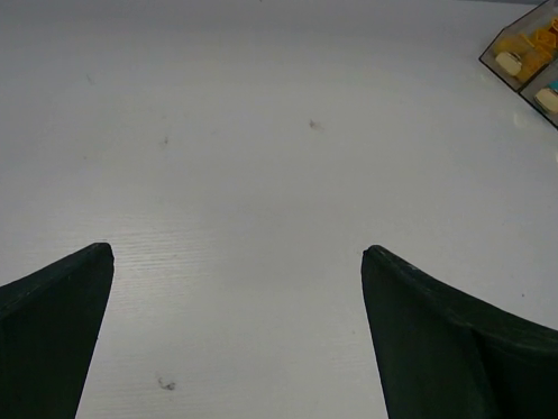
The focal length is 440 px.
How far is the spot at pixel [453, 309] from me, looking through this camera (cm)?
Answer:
The distance from the camera to the spot at pixel [453, 309] is 9.2 centimetres.
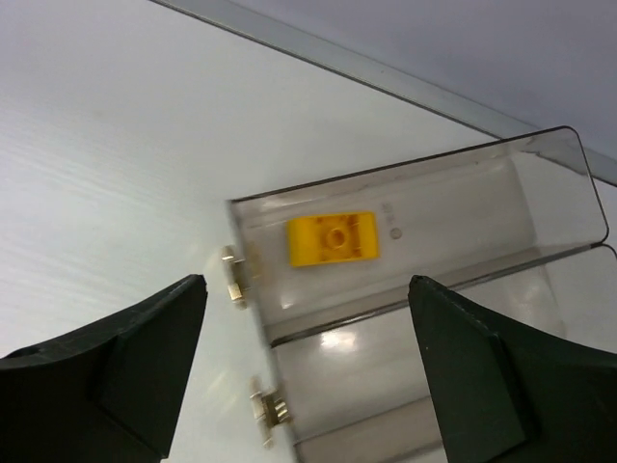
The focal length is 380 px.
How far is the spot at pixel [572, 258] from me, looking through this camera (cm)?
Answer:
The distance from the camera to the spot at pixel [572, 258] is 29.9 centimetres.
